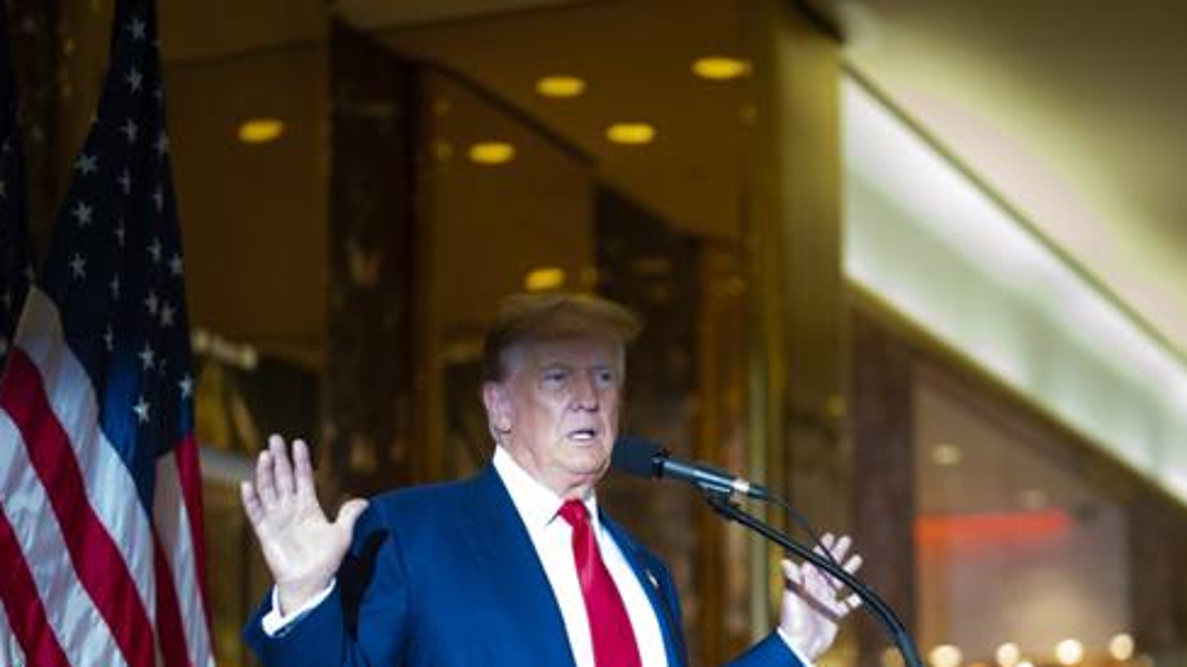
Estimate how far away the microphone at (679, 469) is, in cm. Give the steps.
Edge pixels: (613, 449), (768, 489)
True span parallel to the image plane ≈ 20.0 cm
Span in the image = sqrt((768 - 613)^2 + (489 - 449)^2) = 160 px
Focal length ≈ 2530 px
Distance = focal length * true span / span in the image = 2530 * 20.0 / 160 = 316.2 cm
